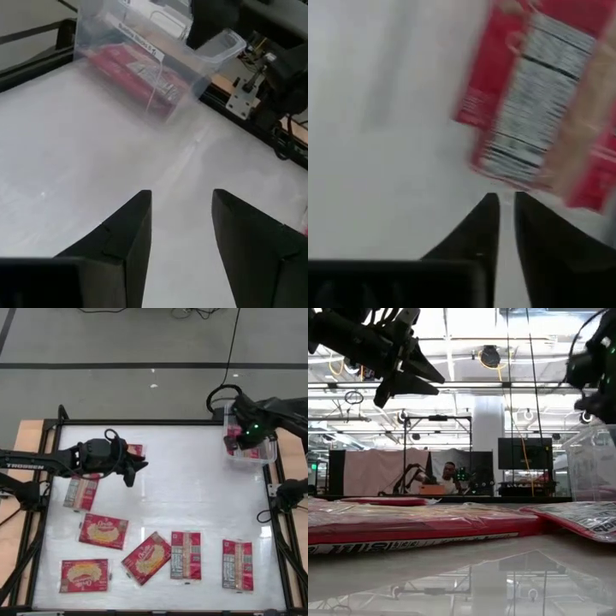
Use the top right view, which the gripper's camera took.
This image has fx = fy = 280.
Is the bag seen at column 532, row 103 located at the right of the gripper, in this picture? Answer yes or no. yes
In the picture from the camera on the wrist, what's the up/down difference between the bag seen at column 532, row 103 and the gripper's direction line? 0.024 m up
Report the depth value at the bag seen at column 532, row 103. 0.184 m
